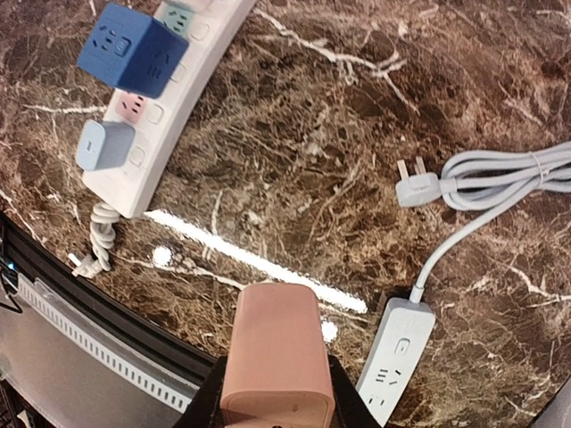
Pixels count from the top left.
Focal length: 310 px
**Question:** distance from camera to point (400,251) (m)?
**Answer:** About 0.255 m

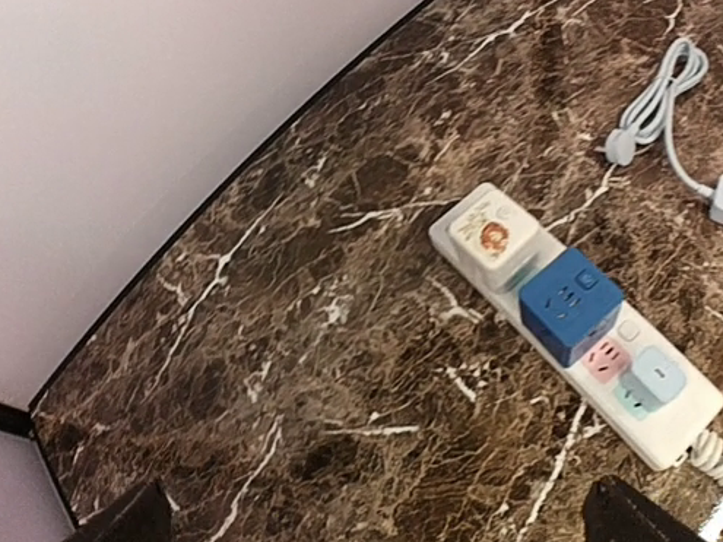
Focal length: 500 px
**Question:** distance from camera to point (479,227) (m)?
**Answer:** About 0.383 m

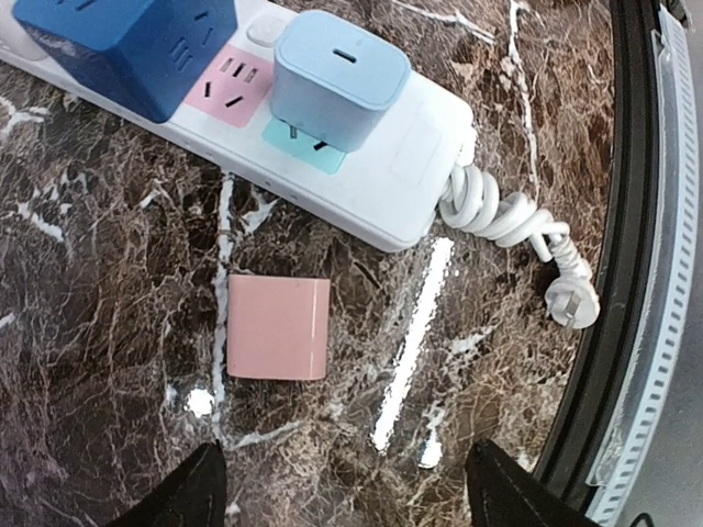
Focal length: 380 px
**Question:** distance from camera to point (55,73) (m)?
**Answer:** About 0.130 m

